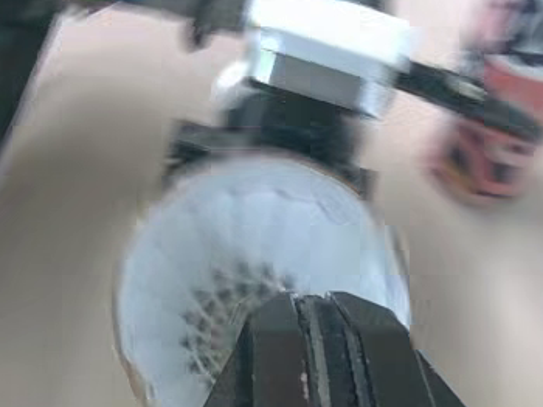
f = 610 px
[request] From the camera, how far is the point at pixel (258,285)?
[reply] Somewhere near 175 mm.
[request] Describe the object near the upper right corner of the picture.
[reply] It is a blurry, reddish, rounded object that looks like a can.
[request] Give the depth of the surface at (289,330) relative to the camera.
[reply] Looks like 74 mm.
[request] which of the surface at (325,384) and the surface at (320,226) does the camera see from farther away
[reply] I'd go with the surface at (320,226).
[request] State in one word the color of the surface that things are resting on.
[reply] Tan
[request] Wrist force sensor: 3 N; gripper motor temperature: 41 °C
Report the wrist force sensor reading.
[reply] The wrist force sensor reads 3 N.
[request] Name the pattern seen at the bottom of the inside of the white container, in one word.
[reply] Lattice
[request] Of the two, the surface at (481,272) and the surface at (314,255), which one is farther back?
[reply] My answer is the surface at (481,272).
